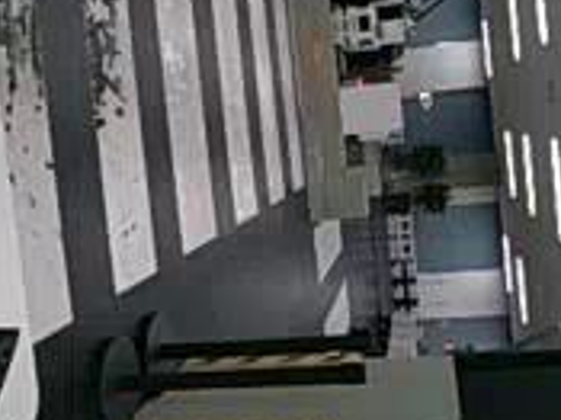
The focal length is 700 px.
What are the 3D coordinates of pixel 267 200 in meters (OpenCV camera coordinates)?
(-0.098, -0.077, 5.014)

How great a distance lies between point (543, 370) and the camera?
1.53 m

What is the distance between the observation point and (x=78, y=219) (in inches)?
91.97

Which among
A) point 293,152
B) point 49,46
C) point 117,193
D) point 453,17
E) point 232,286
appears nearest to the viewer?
point 49,46

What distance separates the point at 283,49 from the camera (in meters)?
6.10

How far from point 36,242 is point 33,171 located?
0.699 feet

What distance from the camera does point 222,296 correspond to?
12.555 feet

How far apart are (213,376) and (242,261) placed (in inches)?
74.60

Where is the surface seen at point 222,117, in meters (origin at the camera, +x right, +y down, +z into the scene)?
(-0.344, -0.552, 4.069)

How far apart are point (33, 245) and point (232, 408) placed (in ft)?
3.16

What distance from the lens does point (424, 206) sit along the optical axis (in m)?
14.27

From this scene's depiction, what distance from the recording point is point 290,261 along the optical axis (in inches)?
220.59

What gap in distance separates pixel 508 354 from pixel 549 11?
718.6cm

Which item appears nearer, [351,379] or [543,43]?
[351,379]

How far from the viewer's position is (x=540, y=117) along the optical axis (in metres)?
9.08

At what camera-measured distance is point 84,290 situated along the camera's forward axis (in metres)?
2.34

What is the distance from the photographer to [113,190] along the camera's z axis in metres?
2.60

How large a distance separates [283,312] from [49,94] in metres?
3.39

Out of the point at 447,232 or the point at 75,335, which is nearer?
the point at 75,335

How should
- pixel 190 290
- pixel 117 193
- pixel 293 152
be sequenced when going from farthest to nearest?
pixel 293 152
pixel 190 290
pixel 117 193

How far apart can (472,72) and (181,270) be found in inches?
464.33

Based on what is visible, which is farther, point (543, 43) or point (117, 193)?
point (543, 43)

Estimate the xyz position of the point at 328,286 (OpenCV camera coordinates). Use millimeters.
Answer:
(497, 798, 7471)
